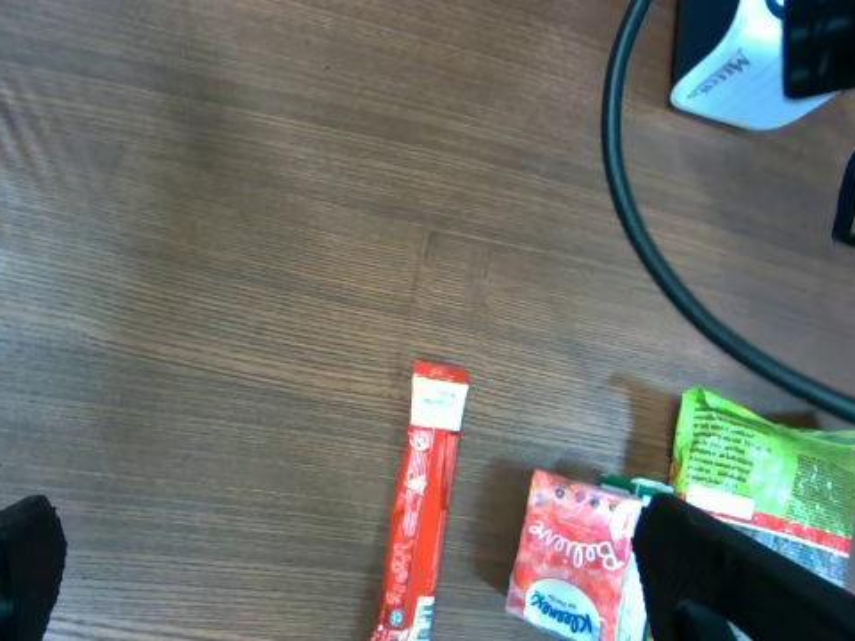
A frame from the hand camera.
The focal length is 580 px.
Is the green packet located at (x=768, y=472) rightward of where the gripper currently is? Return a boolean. True
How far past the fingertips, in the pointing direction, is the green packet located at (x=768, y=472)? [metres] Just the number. 0.179
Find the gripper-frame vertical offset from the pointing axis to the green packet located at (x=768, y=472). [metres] down: 0.143
